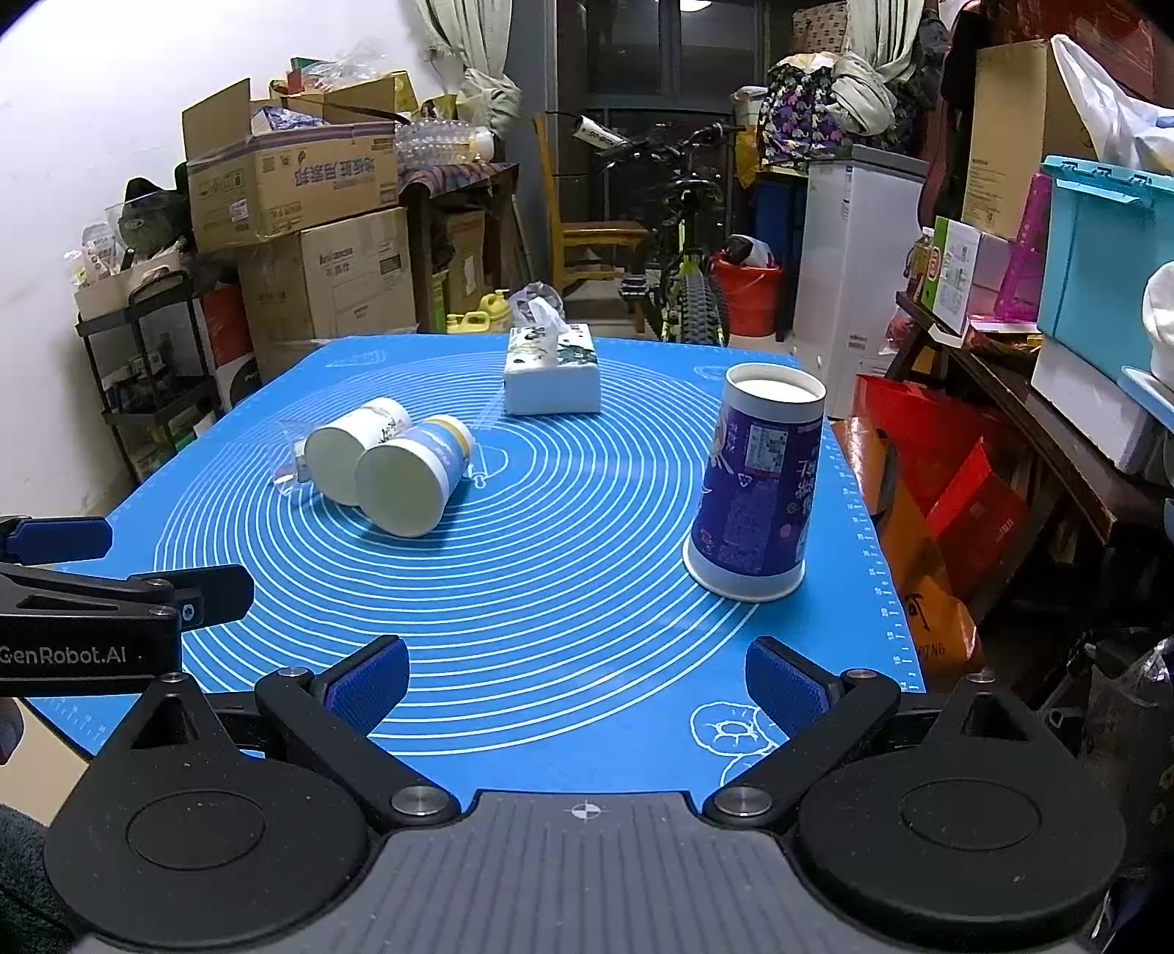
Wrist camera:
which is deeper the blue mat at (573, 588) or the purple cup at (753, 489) The blue mat.
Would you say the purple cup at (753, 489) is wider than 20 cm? No.
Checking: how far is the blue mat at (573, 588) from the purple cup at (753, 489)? Approximately 4.7 in.
